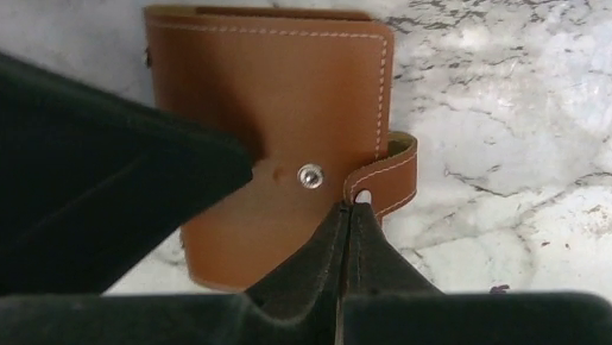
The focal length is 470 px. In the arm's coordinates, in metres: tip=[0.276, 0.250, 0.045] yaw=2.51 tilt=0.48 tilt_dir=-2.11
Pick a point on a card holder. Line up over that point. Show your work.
Card holder: at (294, 81)
Going straight down, the gripper lands at: (362, 173)
Error right in the picture ≈ -0.019 m
Error up in the picture ≈ 0.041 m
Picture right, in the arm's axes = (cos(yaw), sin(yaw)) = (cos(2.51), sin(2.51)) = (-0.807, 0.590)
Picture up, in the arm's axes = (-sin(yaw), cos(yaw)) = (-0.590, -0.807)
Move = error right · picture right + error up · picture up = -0.019 · (-0.807, 0.590) + 0.041 · (-0.590, -0.807) = (-0.009, -0.044) m
Target = tip + move = (0.276, 0.250) + (-0.009, -0.044) = (0.267, 0.206) m
Length of the move = √((-0.009)² + (-0.044)²) = 0.045 m
Lined up already (within 0.02 m)? 0.045 ≥ 0.02, so no
